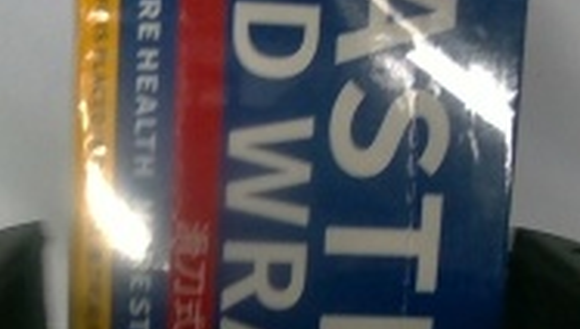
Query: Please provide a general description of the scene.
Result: A glossy, mostly dark blue box with a red stripe and a yellow edge fills most of the view, bearing large pale lettering and some Chinese characters. Bright reflections appear on its shiny surface. The background is plain and light grey, and dark, blurry gripper fingers are visible at the lower left and right edges.
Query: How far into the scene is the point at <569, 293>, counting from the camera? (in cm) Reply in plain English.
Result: The depth is 8.3 centimetres.
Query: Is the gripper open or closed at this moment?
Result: It is open.
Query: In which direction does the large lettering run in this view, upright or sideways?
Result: The large lettering is turned sideways and runs down the image.
